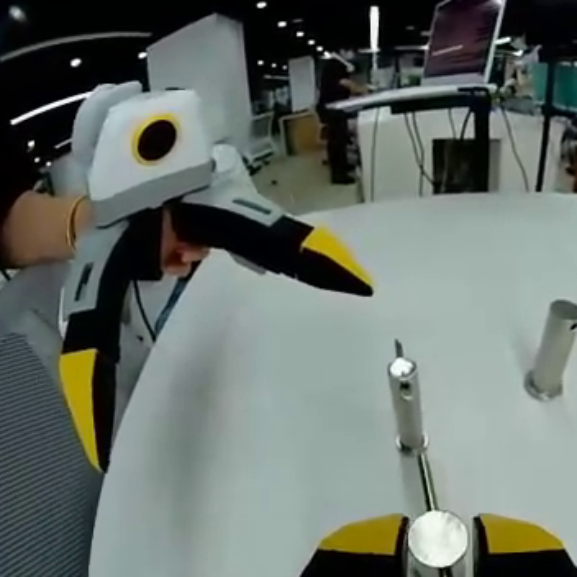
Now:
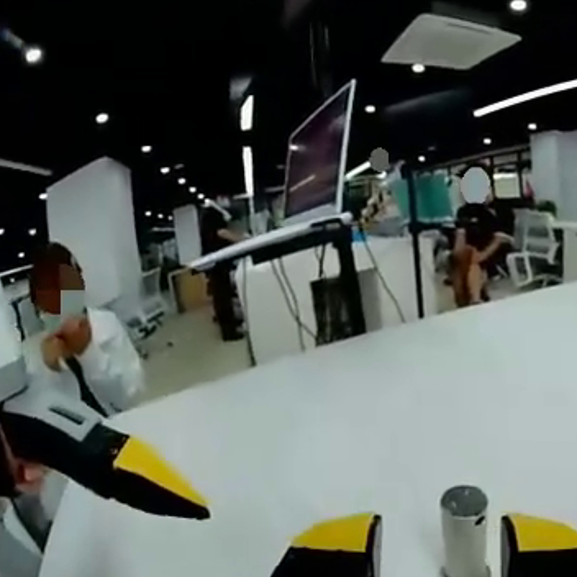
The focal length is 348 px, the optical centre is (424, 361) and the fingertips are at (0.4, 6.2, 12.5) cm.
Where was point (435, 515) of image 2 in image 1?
[540, 318]
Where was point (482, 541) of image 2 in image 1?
[566, 354]
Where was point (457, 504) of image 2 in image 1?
[561, 309]
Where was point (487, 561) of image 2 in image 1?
[562, 380]
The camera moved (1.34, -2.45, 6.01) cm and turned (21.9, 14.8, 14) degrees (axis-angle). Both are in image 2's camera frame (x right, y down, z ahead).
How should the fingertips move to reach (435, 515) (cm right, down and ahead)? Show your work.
In image 1: (540, 318)
Lens distortion: too large to triangulate
Depth ~ 19.9 cm
Right of the camera ~ 0.7 cm
Down from the camera ~ 9.5 cm
Offset = (right, down, depth) - fingertips = (0.7, 9.5, 19.9) - (0.4, 6.2, 12.5) = (0.3, 3.3, 7.4) cm
Is that point where the fingertips would close? no
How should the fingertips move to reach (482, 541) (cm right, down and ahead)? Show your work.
In image 1: (566, 354)
Lens distortion: too large to triangulate
Depth ~ 13.4 cm
Right of the camera ~ 2.5 cm
Down from the camera ~ 7.8 cm
Offset = (right, down, depth) - fingertips = (2.5, 7.8, 13.4) - (0.4, 6.2, 12.5) = (2.1, 1.6, 0.9) cm
Is that point where the fingertips would close? maybe
